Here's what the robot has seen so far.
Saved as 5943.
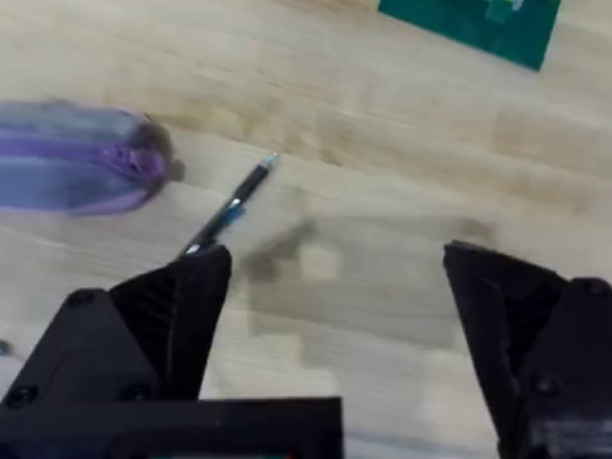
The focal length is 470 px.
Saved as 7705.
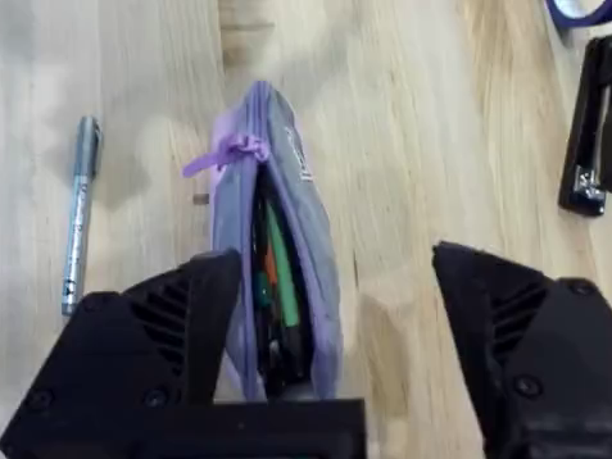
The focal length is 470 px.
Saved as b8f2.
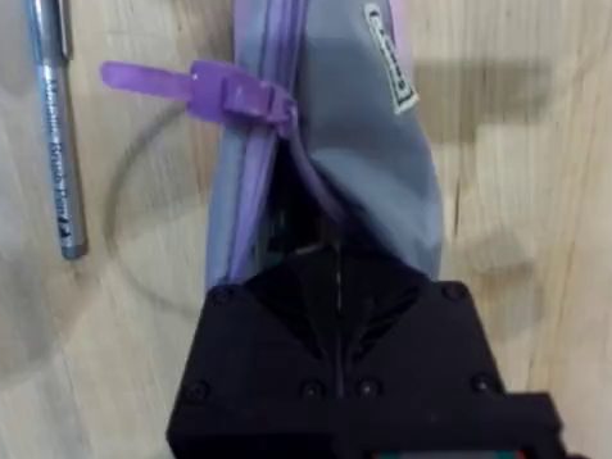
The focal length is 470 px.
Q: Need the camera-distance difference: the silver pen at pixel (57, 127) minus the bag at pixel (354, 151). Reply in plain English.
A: The extra depth of the silver pen at pixel (57, 127) over the bag at pixel (354, 151) is 5.7 cm.
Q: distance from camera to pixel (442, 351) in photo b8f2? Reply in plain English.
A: The distance between the camera and pixel (442, 351) in photo b8f2 comes out to 11.9 cm.
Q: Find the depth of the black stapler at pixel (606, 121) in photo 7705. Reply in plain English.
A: Measured from the camera, the black stapler at pixel (606, 121) in photo 7705 is 39.9 cm away.
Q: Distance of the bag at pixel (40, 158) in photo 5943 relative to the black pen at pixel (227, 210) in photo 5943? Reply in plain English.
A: distance from the black pen at pixel (227, 210) in photo 5943 to the bag at pixel (40, 158) in photo 5943 is roughly 13.9 cm
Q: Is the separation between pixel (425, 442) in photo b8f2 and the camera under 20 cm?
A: Yes.
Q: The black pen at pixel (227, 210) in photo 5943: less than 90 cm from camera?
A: Yes.
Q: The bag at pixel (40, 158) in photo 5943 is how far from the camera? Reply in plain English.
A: The bag at pixel (40, 158) in photo 5943 sits 30.6 cm from the camera.
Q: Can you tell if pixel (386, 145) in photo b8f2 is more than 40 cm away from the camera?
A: No.
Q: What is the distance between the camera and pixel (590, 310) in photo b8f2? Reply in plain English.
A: The z-distance from the camera to pixel (590, 310) in photo b8f2 is 26.5 cm.
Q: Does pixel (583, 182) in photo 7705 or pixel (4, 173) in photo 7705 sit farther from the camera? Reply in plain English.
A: Of pixel (583, 182) in photo 7705 and pixel (4, 173) in photo 7705, the one sitting further away is pixel (583, 182) in photo 7705.
